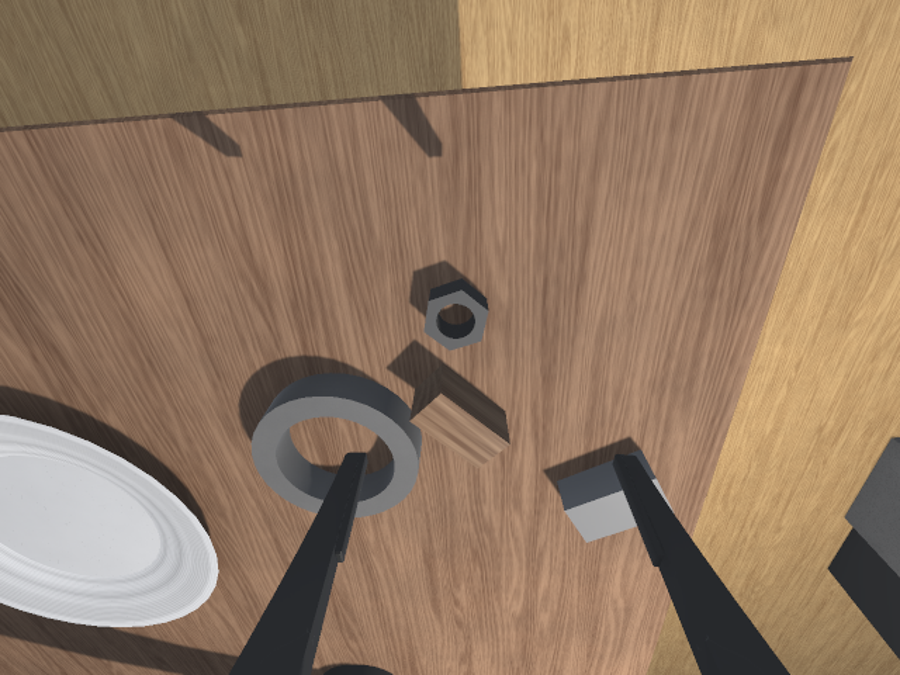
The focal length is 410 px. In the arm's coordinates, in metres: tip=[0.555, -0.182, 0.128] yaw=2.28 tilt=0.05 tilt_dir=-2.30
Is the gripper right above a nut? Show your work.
Nut: pixel (460, 331)
Going straight down, the gripper lands at: (478, 316)
Error right in the image ≈ -0.010 m
Error up in the image ≈ -0.014 m
Image right, in the arm's axes = (cos(yaw), sin(yaw)) = (cos(2.28), sin(2.28)) = (-0.651, 0.759)
Image up, in the arm's axes = (-sin(yaw), cos(yaw)) = (-0.759, -0.651)
Move = error right × image right + error up × image up = -0.010 × (-0.651, 0.759) + (-0.014) × (-0.759, -0.651) = (0.017, 0.002) m
Goal = tip + move = (0.555, -0.182) + (0.017, 0.002) = (0.572, -0.180) m
Distance to move = √(0.017² + 0.002²) = 0.017 m
Lined up (within 0.02 m)? 0.017 < 0.02, so yes
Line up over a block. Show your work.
Block: pixel (460, 416)
Going straight down, the gripper lands at: (478, 316)
Error right in the image ≈ -0.010 m
Error up in the image ≈ -0.057 m
Image right, in the arm's axes = (cos(yaw), sin(yaw)) = (cos(2.28), sin(2.28)) = (-0.651, 0.759)
Image up, in the arm's axes = (-sin(yaw), cos(yaw)) = (-0.759, -0.651)
Move = error right × image right + error up × image up = -0.010 × (-0.651, 0.759) + (-0.057) × (-0.759, -0.651) = (0.050, 0.030) m
Goal = tip + move = (0.555, -0.182) + (0.050, 0.030) = (0.605, -0.152) m
Distance to move = √(0.050² + 0.030²) = 0.058 m
Lined up to begin with (within 0.02 m)? 0.058 ≥ 0.02, so no
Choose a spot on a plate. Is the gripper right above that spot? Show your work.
Plate: pixel (93, 535)
Going straight down, the gripper lands at: (478, 316)
Error right in the image ≈ -0.310 m
Error up in the image ≈ -0.209 m
Image right, in the arm's axes = (cos(yaw), sin(yaw)) = (cos(2.28), sin(2.28)) = (-0.651, 0.759)
Image up, in the arm's axes = (-sin(yaw), cos(yaw)) = (-0.759, -0.651)
Move = error right × image right + error up × image up = -0.310 × (-0.651, 0.759) + (-0.209) × (-0.759, -0.651) = (0.360, -0.099) m
Goal = tip + move = (0.555, -0.182) + (0.360, -0.099) = (0.915, -0.281) m
Distance to move = √(0.360² + (-0.099)²) = 0.373 m
Lined up (within 0.02 m)? 0.373 ≥ 0.02, so no
